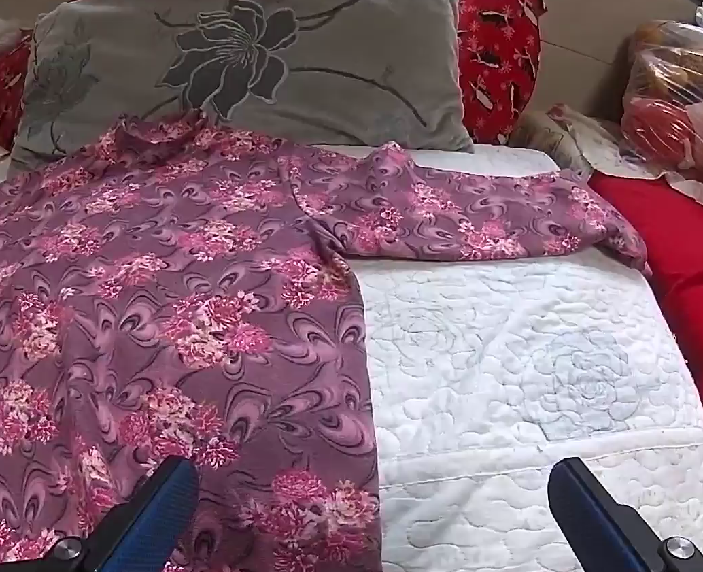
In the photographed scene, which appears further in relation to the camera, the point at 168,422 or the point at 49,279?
the point at 49,279

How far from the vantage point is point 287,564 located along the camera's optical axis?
16.6 centimetres

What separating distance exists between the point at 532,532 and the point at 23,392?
0.321 m

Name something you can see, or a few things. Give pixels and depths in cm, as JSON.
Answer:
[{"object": "white quilted bed", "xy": [534, 389], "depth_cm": 24.2}, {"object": "grey pillow", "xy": [255, 49], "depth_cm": 43.7}]

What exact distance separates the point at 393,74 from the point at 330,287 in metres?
0.317

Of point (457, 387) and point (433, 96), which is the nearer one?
point (457, 387)

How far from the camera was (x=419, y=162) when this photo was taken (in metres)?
0.476

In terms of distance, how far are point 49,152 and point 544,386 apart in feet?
2.010

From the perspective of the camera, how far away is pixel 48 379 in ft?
0.687

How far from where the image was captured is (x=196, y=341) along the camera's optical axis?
0.243 m

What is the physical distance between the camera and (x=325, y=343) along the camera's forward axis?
0.839 feet

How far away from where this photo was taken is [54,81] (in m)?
0.415

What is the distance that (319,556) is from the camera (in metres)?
0.169

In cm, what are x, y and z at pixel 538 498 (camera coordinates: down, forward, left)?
(11.7, 19.2, -10.5)

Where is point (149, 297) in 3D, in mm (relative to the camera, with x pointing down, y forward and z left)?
(5, 265, 141)

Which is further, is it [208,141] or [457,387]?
[208,141]

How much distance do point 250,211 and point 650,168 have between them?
0.696 metres

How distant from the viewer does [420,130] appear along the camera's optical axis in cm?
49.7
